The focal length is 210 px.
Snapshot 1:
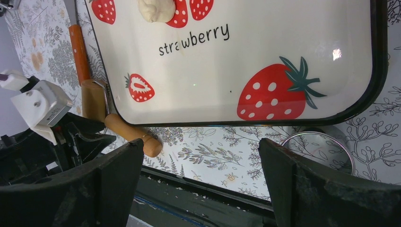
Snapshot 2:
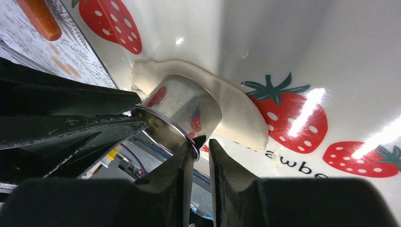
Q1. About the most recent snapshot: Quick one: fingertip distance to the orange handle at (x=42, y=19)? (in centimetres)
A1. ~18.1cm

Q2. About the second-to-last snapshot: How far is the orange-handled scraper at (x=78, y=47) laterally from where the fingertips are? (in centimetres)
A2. 23.0cm left

